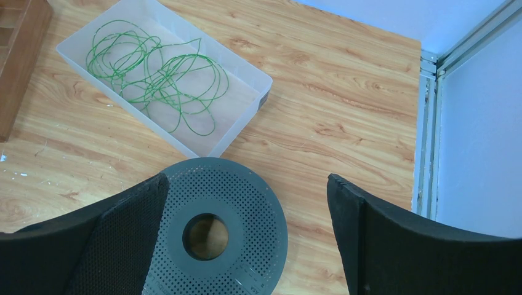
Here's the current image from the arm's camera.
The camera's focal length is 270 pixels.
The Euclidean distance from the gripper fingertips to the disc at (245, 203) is 19.3 cm.
